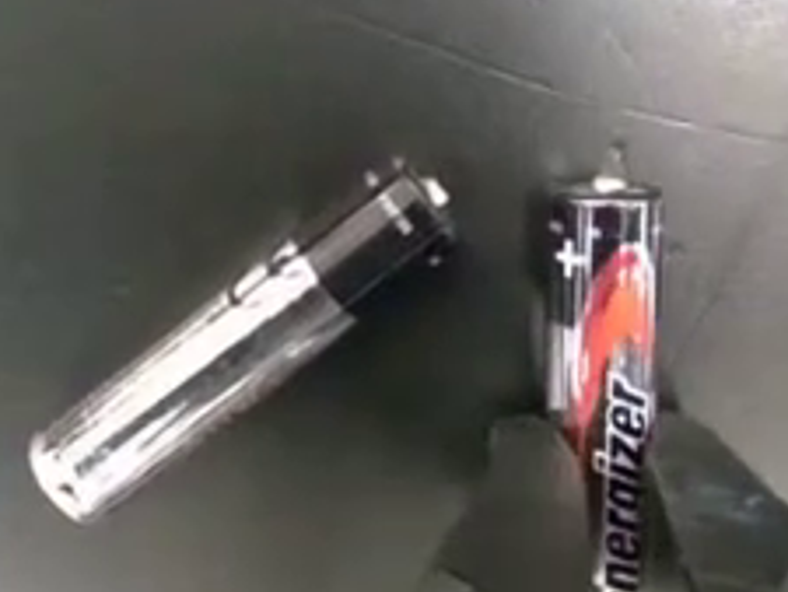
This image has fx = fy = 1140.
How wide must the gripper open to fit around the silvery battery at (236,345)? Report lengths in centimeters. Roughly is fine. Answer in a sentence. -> To fit around the silvery battery at (236,345), the fingers should spread 1cm.
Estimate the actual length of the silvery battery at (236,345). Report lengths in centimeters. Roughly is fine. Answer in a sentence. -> In the real world, the longest dimension of the silvery battery at (236,345) is about 5cm.
